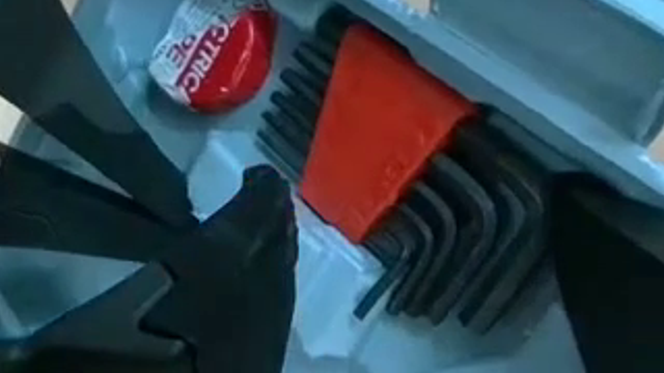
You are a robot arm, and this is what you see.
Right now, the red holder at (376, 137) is 19 millimeters from the gripper tips.
